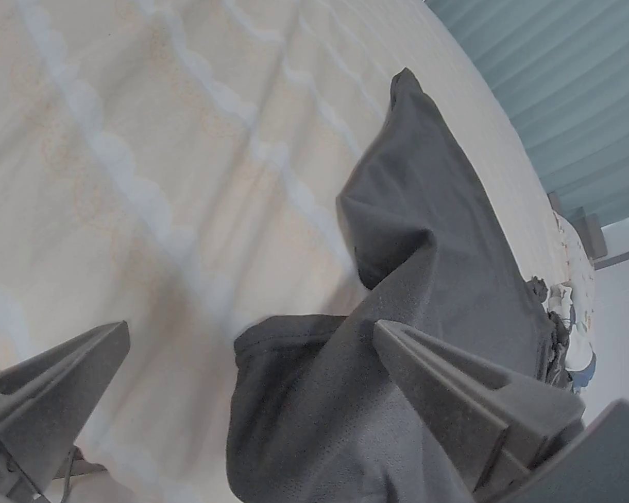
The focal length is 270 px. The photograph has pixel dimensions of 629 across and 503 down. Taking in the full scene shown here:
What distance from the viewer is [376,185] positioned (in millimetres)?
195

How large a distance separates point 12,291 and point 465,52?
1.741m

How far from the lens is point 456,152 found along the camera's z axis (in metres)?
0.325

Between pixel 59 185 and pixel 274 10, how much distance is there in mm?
234

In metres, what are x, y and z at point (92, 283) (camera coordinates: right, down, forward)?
(-0.084, 0.017, 0.083)

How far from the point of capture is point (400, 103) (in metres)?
0.260

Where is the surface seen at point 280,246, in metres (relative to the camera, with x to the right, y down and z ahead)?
(-0.017, -0.002, 0.140)

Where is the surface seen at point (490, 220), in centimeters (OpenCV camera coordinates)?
(24.7, -3.3, 35.2)

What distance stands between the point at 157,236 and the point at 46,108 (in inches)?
3.22

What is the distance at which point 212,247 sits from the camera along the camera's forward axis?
117 millimetres

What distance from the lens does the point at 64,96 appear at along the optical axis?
7.4 centimetres

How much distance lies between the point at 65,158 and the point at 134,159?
1.24 inches

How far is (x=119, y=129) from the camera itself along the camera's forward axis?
9.3cm

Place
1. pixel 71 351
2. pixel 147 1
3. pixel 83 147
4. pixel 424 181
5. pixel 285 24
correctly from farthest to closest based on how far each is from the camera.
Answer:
pixel 424 181
pixel 285 24
pixel 147 1
pixel 83 147
pixel 71 351

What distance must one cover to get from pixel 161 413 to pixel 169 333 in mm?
34

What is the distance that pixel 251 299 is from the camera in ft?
0.410

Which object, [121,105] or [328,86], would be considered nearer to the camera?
[121,105]

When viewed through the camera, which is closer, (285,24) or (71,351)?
(71,351)

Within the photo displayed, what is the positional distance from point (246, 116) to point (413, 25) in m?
0.620

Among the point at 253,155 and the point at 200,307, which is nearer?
the point at 200,307

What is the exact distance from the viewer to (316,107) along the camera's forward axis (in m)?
0.182

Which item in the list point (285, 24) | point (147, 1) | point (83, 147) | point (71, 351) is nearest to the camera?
point (71, 351)

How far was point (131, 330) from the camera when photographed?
0.294 ft
